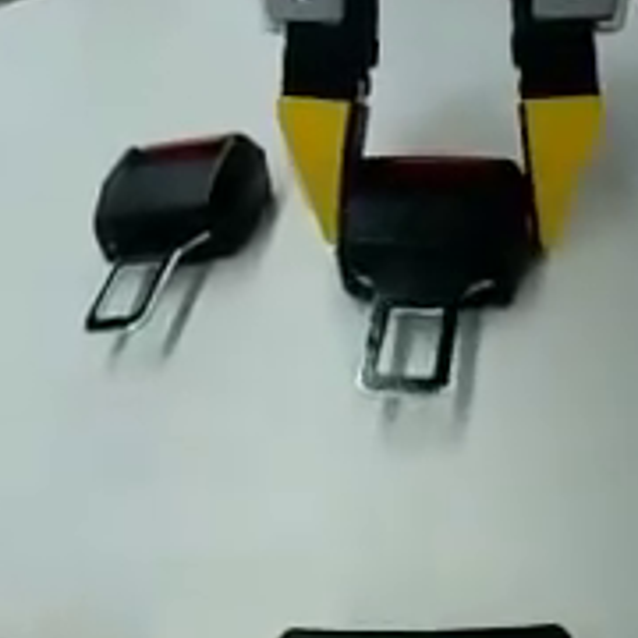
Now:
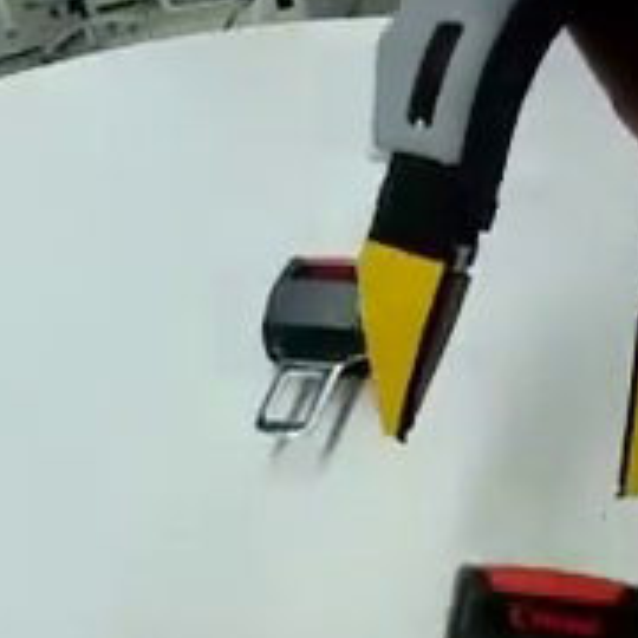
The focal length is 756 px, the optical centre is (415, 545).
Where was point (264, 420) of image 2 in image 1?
[96, 318]
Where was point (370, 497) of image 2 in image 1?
[219, 377]
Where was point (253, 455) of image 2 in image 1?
[88, 361]
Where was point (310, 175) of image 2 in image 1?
[158, 87]
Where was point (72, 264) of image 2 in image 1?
out of view
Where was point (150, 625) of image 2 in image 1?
out of view
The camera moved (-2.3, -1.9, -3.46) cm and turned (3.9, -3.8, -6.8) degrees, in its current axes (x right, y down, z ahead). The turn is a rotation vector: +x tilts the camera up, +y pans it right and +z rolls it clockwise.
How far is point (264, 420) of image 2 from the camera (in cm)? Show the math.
Match in image 1: (96, 318)
Lens distortion: too large to triangulate
Depth ≈ 25.3 cm
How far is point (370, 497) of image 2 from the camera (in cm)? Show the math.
Match in image 1: (219, 377)
Lens distortion: too large to triangulate
Depth ≈ 23.6 cm
